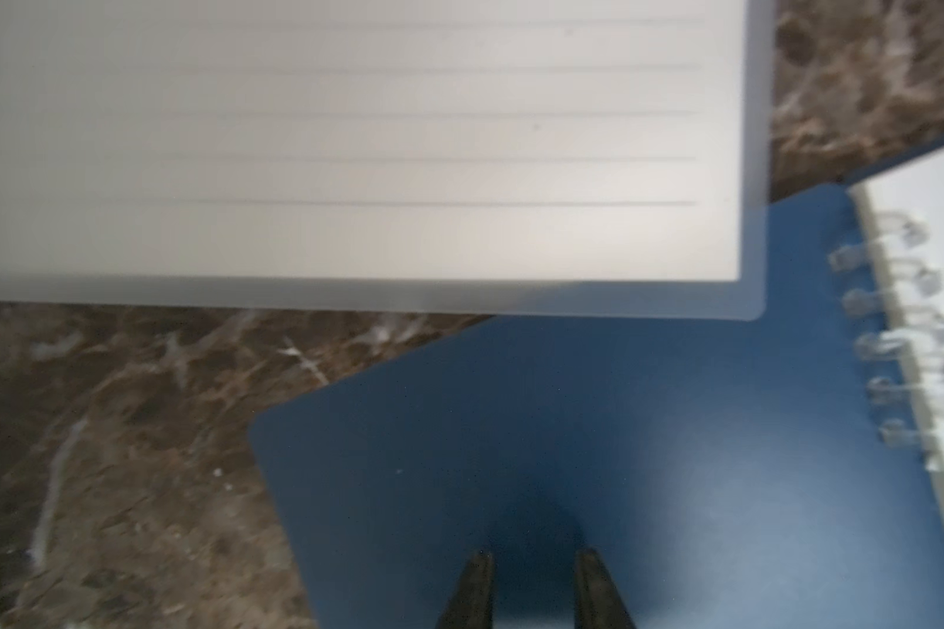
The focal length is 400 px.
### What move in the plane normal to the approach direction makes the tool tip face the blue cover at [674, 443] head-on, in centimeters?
3.4 cm right / 2.8 cm up

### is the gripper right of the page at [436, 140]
yes

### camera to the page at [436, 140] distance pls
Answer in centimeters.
8.6 cm

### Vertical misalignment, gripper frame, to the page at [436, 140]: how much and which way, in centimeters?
8.7 cm up

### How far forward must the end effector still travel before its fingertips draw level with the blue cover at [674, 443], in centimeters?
1.2 cm

